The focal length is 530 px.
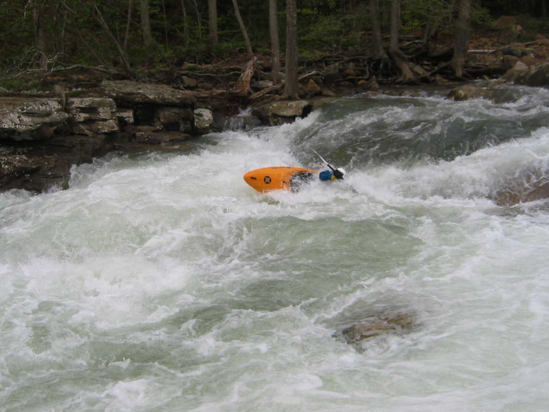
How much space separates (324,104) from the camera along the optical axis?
11.5 m

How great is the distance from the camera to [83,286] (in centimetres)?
518

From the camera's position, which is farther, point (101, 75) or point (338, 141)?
point (101, 75)

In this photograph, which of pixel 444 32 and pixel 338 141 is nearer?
pixel 338 141

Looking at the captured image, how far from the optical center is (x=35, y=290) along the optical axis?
16.6ft

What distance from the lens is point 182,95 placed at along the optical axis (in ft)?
36.3

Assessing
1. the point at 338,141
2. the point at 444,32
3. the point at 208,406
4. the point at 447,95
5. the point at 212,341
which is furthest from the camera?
the point at 444,32

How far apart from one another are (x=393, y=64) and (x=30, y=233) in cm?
1068

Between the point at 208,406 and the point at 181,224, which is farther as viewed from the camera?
the point at 181,224

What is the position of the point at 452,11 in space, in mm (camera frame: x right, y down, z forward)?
(4243, -4648, 12681)

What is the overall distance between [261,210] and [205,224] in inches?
32.1

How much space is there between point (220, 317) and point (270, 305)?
466 millimetres

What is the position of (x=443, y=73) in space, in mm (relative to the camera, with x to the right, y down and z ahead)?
(4332, -3391, 13680)

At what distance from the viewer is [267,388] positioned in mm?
3604

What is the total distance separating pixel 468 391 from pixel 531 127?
240 inches

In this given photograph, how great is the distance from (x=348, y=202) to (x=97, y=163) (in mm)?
4642

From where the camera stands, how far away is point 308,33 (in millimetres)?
14296

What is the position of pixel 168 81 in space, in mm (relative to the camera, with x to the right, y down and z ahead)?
(-2666, -3133, 13211)

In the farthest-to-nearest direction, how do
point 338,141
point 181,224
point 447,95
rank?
point 447,95 → point 338,141 → point 181,224

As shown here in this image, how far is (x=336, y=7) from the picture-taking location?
53.2ft

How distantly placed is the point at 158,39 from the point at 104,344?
15.9 metres

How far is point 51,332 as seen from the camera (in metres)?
4.35

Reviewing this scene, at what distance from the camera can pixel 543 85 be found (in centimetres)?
1108
